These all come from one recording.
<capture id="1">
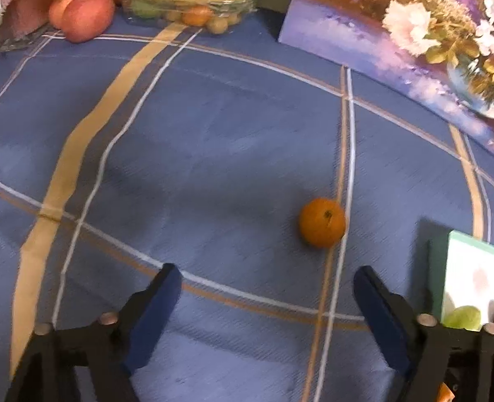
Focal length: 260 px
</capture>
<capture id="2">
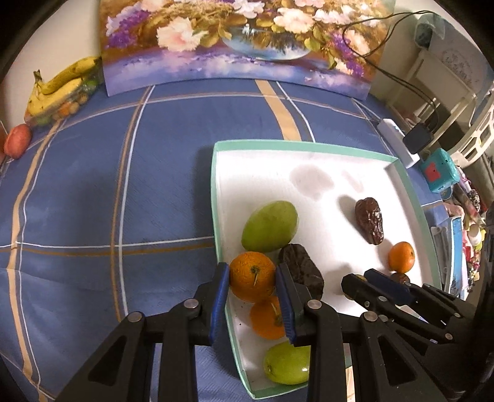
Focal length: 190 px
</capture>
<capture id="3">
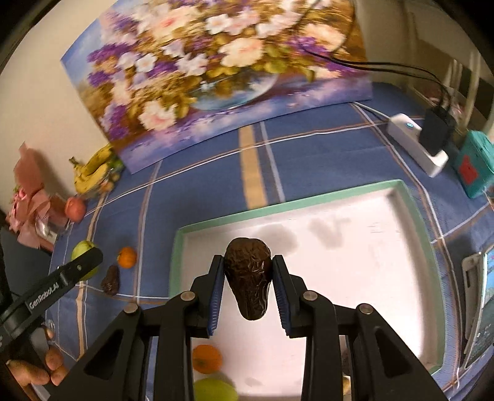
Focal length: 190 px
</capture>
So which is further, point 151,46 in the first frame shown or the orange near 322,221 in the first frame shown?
It's point 151,46 in the first frame shown.
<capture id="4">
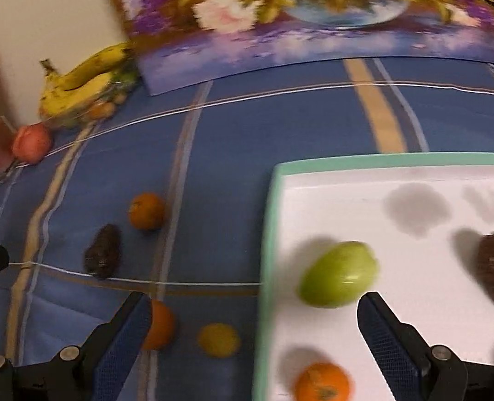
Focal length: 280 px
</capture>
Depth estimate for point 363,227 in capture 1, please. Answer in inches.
The camera is 7.8 inches from point 363,227 in capture 1.
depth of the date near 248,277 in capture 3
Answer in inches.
Roughly 4.3 inches from the viewpoint.
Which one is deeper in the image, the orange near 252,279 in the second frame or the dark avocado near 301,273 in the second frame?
The dark avocado is the more distant one.
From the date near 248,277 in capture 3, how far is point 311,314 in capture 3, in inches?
~2.0 inches
